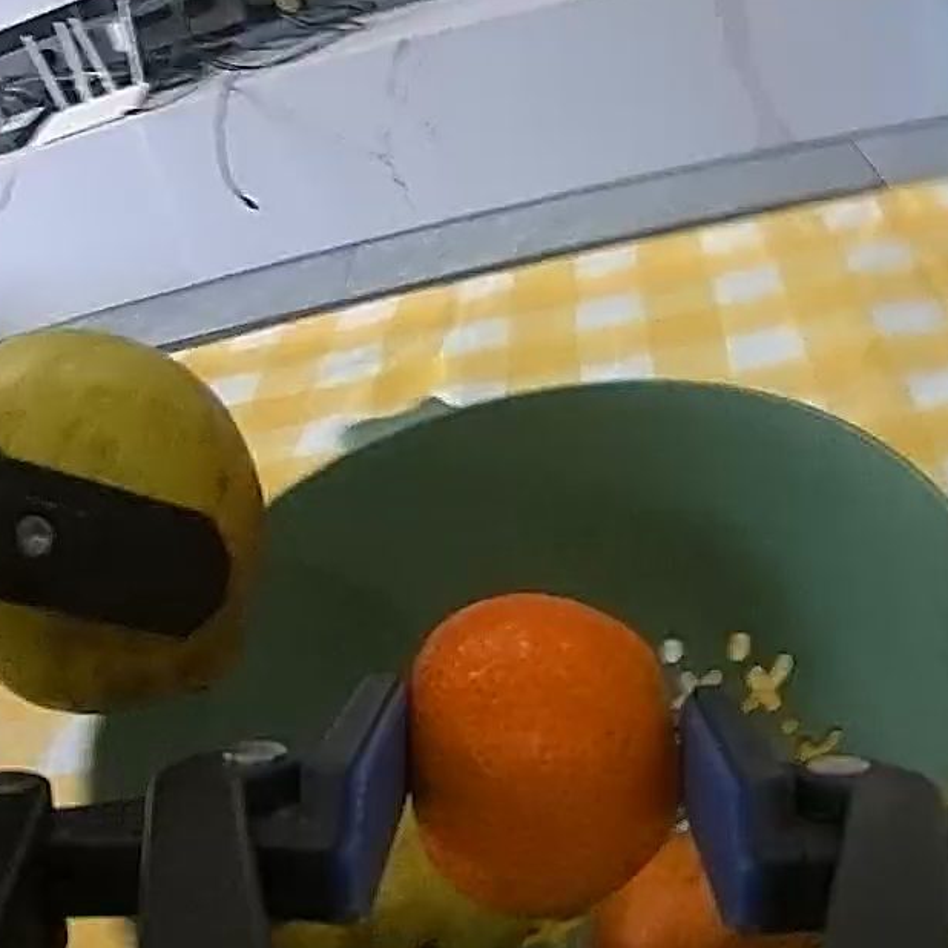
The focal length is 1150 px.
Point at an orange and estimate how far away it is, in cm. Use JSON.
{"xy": [545, 749], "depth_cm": 12.4}
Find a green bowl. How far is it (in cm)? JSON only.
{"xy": [706, 514], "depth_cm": 30.1}
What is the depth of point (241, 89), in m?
1.62
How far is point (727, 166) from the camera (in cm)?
168.5
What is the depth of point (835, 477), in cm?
26.8
